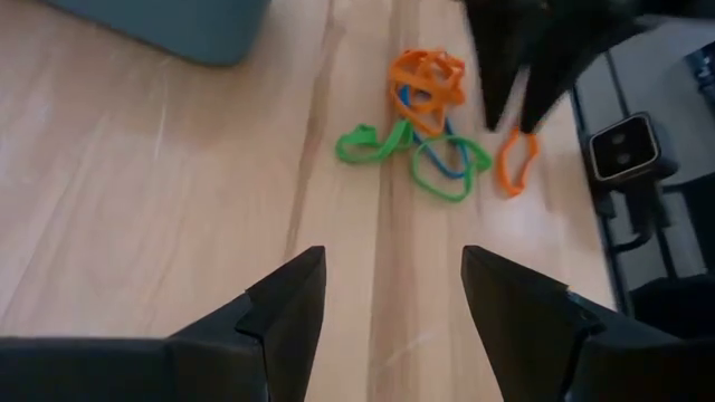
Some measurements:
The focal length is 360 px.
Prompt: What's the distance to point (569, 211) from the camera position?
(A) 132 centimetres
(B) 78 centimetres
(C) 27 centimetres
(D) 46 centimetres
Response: (C)

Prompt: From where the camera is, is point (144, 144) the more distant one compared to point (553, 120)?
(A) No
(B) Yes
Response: (A)

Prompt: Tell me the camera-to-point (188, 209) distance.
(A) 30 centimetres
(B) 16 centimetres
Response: (B)

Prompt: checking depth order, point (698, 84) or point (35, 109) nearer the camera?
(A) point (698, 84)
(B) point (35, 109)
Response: (B)

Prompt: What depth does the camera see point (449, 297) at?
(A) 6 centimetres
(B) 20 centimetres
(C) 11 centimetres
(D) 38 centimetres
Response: (B)

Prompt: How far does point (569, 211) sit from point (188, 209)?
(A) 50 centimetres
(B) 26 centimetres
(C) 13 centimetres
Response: (B)

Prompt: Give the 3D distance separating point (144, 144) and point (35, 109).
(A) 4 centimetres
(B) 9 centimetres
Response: (A)

